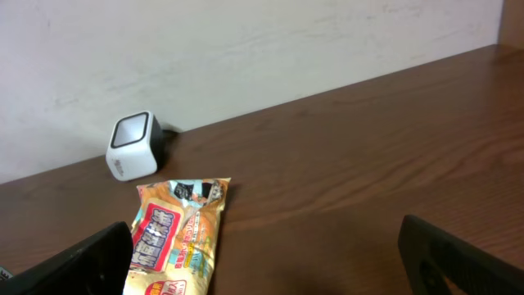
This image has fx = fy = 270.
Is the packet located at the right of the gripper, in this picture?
Nope
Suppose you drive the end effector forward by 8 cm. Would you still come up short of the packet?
Yep
